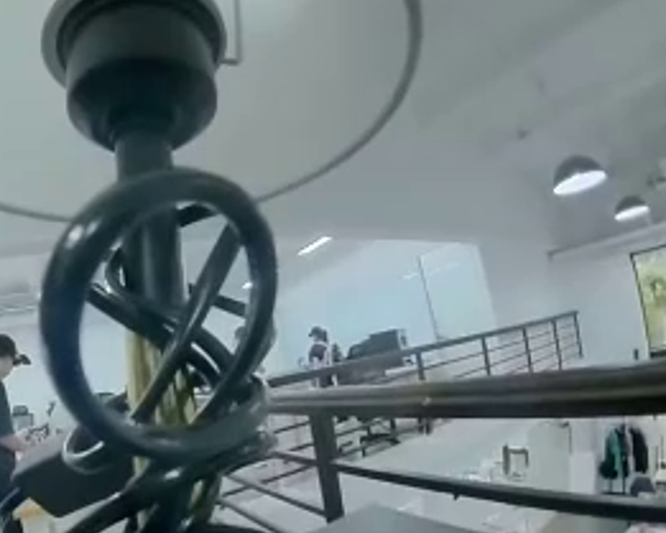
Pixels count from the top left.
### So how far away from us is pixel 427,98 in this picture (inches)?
154.0

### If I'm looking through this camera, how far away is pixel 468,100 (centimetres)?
403.4

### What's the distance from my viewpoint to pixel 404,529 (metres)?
0.650

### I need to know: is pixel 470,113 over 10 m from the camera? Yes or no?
no

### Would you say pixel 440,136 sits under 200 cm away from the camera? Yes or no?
no

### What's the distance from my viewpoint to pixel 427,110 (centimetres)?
410.4

